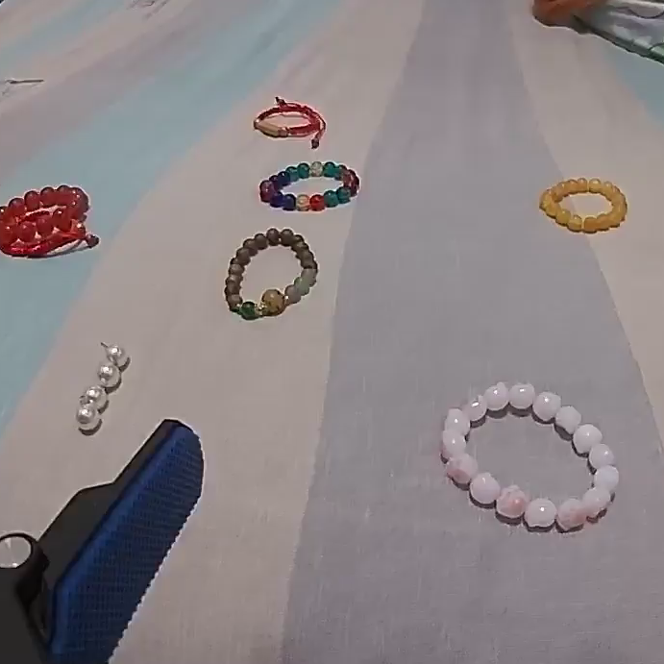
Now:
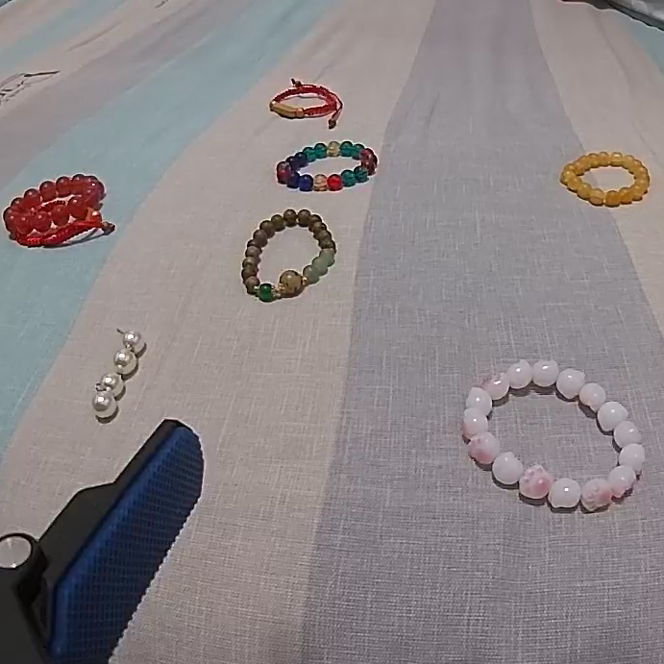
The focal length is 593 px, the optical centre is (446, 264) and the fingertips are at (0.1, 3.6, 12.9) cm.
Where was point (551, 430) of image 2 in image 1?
[528, 452]
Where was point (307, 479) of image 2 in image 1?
[288, 500]
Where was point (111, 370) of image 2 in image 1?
[95, 383]
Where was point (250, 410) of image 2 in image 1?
[231, 432]
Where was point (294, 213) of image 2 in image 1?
[277, 232]
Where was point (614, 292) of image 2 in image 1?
[589, 318]
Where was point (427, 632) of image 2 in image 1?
[405, 649]
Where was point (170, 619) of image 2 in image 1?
[152, 634]
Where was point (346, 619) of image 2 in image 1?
[326, 635]
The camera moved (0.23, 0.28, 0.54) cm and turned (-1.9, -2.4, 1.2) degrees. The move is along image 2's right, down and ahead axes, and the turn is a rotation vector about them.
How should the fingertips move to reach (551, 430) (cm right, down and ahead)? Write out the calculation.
In image 1: (528, 452)
Lens distortion: small
With the camera's turn undone = (528, 452) rotated by (1.9, 2.4, -1.2) degrees = (556, 430)
Parallax in x = 556 - 551 = 5 px, too small to triangulate
Estimated depth ≈ 23.5 cm
Right of the camera ≈ 4.3 cm
Down from the camera ≈ 6.8 cm
From the fingertips = (right, down, depth) - fingertips = (4.3, 6.8, 23.5) - (0.1, 3.6, 12.9) = (4.2, 3.2, 10.6) cm
Between the fingers? no
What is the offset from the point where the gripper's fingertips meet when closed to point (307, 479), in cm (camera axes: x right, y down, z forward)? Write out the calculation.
In image 1: (288, 500)
Lens distortion: too large to triangulate
Estimated depth ≈ 21.1 cm
Right of the camera ≈ -5.3 cm
Down from the camera ≈ 8.2 cm
From the fingertips = (right, down, depth) - fingertips = (-5.3, 8.2, 21.1) - (0.1, 3.6, 12.9) = (-5.4, 4.6, 8.2) cm
Between the fingers? no
